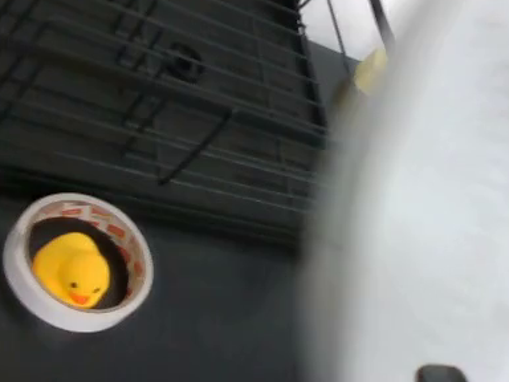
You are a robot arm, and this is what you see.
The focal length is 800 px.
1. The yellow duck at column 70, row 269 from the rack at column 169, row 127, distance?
188 mm
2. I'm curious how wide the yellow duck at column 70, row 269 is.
49 mm
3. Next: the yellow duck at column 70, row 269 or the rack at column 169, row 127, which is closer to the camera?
the yellow duck
